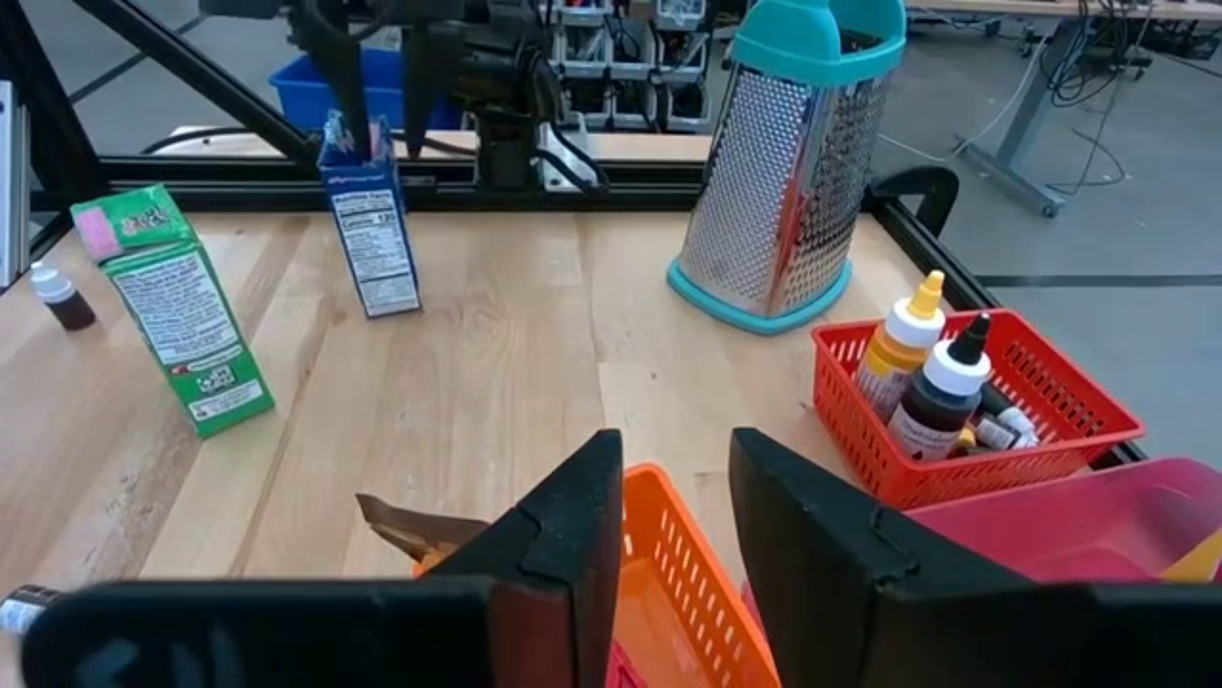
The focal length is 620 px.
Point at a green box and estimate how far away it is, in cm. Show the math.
Location: (138, 232)
Edges: (113, 195), (248, 417)
Size in the image = √((248 - 113)² + (417 - 195)²) = 260 px
Real size ≈ 13.5 cm
Distance = focal length · real size / size in the image = 620 · 13.5 / 260 = 32.2 cm
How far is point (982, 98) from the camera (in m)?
3.428
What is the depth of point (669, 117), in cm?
212.7
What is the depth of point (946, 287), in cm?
51.5
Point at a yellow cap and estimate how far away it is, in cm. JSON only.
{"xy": [923, 304], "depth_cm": 32.6}
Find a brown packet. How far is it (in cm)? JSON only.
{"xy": [426, 536], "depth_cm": 19.5}
